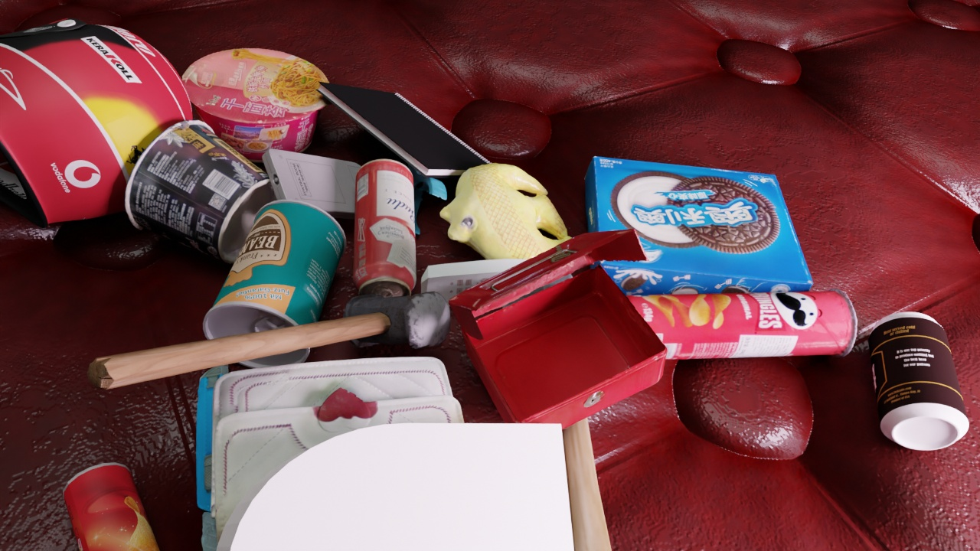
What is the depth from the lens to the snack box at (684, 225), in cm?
83.6
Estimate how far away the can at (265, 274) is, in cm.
70.4
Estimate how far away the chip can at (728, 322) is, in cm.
73.1
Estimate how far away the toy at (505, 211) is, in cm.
82.6
